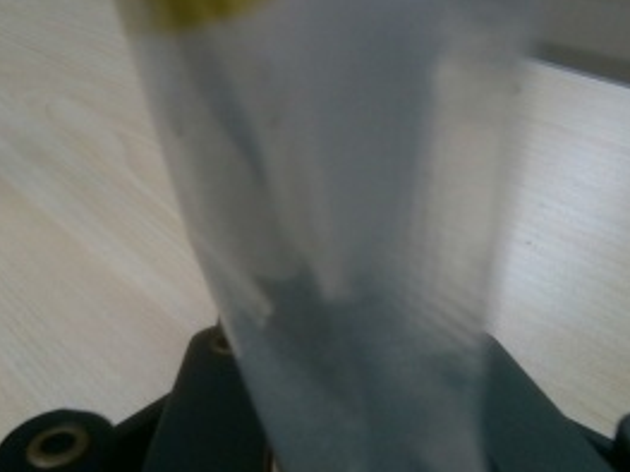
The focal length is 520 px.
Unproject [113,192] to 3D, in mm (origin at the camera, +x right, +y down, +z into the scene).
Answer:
(-97, -21, 243)

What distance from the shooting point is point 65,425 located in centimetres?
5.9

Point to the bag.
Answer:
(334,176)

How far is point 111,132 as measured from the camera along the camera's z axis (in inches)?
11.47

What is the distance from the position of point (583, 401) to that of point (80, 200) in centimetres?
21.6

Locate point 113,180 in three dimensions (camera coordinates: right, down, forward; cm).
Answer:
(-10.1, -2.8, 25.2)

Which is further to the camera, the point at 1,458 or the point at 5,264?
the point at 5,264

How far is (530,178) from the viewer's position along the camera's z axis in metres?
0.286

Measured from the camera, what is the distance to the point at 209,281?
0.176 m

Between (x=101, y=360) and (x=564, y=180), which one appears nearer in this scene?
(x=101, y=360)

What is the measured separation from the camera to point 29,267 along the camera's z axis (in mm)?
197

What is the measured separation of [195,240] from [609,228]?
0.191 m

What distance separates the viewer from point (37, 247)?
0.677 ft

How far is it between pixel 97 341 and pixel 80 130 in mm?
166

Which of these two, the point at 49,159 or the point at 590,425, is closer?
the point at 590,425

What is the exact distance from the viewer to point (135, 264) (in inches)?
8.04

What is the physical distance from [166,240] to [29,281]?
56mm

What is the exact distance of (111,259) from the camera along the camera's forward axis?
0.671 feet
